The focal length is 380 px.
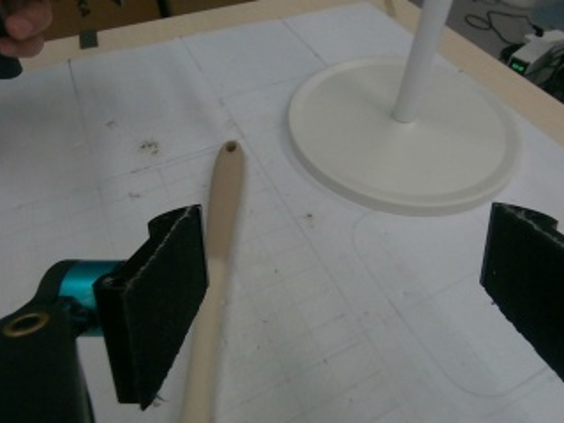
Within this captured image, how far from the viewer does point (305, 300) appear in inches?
9.62

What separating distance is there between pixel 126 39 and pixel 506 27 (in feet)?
6.50

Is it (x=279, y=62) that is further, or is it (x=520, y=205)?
(x=279, y=62)

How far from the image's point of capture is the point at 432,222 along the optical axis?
27.9 centimetres

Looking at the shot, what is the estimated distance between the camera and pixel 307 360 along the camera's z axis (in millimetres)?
221

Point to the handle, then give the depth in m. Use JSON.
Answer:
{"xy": [222, 212], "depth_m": 0.273}

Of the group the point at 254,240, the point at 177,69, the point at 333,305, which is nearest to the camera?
the point at 333,305

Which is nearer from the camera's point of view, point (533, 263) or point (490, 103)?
point (533, 263)

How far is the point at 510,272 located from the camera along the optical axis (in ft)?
0.29

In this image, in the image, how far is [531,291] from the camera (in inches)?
3.16

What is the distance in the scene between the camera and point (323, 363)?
0.22 meters

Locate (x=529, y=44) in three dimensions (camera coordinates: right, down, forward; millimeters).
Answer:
(946, -637, 1399)

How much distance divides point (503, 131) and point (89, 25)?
1831 millimetres

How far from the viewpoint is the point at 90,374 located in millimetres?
220

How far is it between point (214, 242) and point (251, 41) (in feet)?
0.96

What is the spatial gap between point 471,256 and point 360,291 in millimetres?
85

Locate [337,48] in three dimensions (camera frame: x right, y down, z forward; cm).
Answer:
(6.5, -18.9, 43.9)

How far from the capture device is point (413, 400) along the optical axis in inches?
8.05
